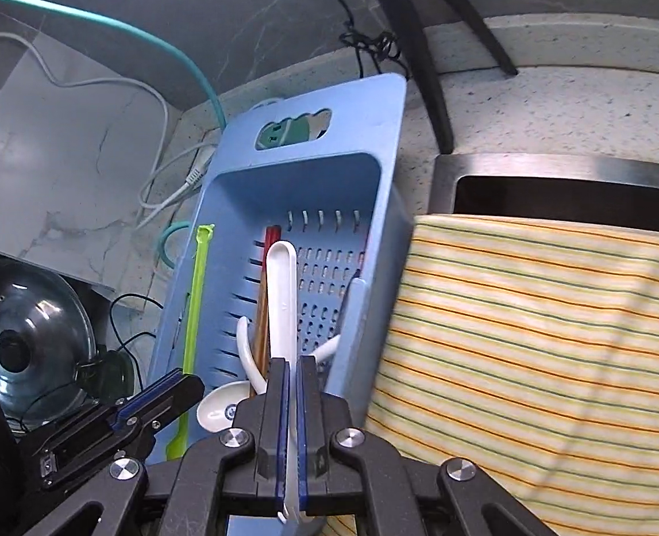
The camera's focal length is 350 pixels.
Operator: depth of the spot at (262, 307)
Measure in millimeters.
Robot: 288 millimeters
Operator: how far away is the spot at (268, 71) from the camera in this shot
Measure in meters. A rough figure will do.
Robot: 0.36 meters
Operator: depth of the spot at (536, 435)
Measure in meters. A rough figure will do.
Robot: 0.14 meters
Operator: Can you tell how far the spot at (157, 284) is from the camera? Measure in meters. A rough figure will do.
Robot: 0.45 meters
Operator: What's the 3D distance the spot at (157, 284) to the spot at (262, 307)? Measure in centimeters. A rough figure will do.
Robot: 24 centimeters
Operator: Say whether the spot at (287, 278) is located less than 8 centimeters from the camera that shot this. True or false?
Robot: false
